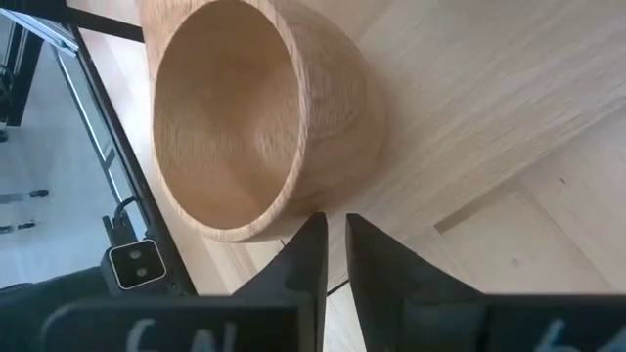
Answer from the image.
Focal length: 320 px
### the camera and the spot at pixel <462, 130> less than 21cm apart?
Yes.

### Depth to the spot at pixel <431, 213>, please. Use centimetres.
14.3cm.

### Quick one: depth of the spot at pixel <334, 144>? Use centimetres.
10.6cm.

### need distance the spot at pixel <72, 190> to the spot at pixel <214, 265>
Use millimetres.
3037mm.

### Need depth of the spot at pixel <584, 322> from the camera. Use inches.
1.4in.

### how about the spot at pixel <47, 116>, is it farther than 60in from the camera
Yes.

